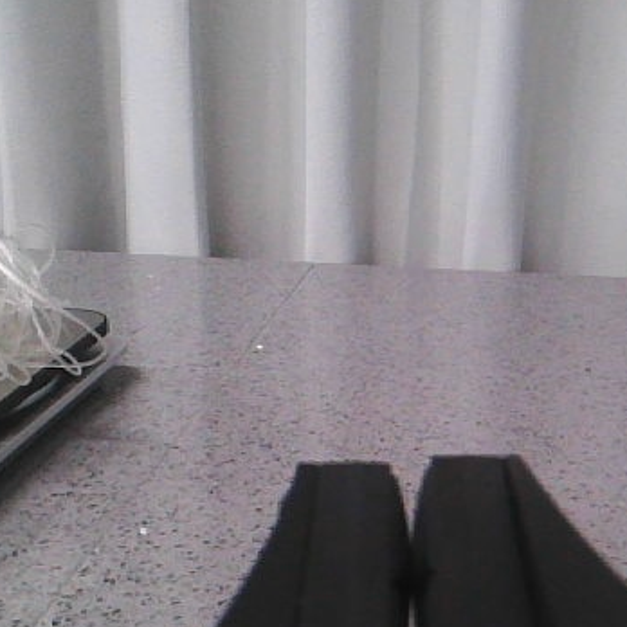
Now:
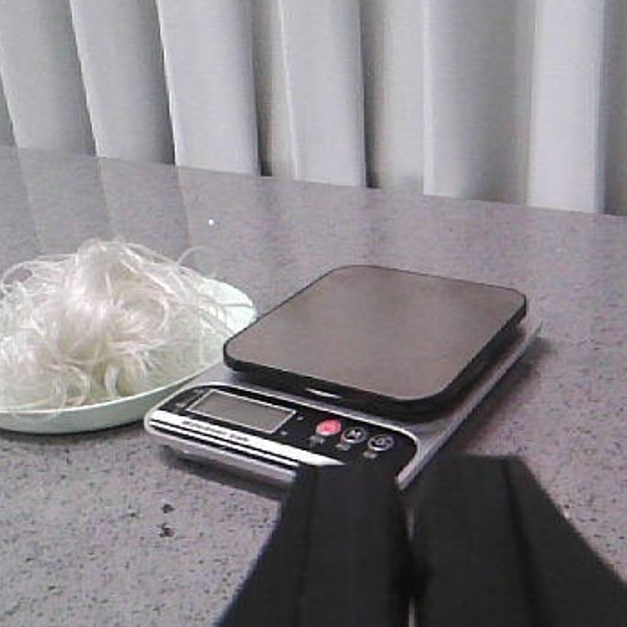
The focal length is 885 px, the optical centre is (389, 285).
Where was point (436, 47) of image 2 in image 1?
[10, 82]
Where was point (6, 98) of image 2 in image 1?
out of view
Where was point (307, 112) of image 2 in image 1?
out of view
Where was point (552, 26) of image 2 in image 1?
[138, 63]
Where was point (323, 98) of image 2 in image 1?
out of view
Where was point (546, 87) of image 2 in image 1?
[138, 127]
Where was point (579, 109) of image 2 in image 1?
[173, 149]
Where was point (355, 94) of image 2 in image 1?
out of view
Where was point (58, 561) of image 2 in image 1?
out of view
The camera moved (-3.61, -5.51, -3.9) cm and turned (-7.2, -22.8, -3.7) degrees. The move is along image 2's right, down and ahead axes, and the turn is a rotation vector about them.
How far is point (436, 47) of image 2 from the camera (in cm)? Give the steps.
Same point in image 1: (10, 82)
Lens distortion: small
Without the rotation = (10, 82) rotated by (7.2, 22.8, 3.7) degrees = (393, -31)
Disparity in y = -31 − 47 = -78 px
Pixels from centre = -31 − 285 = -316 px
Depth = (focal length × move down − pixels from centre × move ahead) / disparity = (885 × (-5.51) − (-316) × (-3.9)) / (-78) = (-4876.35 − 1232.4) / (-78) = -6108.75 / (-78) = 78.3 cm
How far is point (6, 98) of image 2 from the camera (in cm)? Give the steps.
Same point in image 1: out of view, so can't triangulate
Depth ≈ 108.7 cm
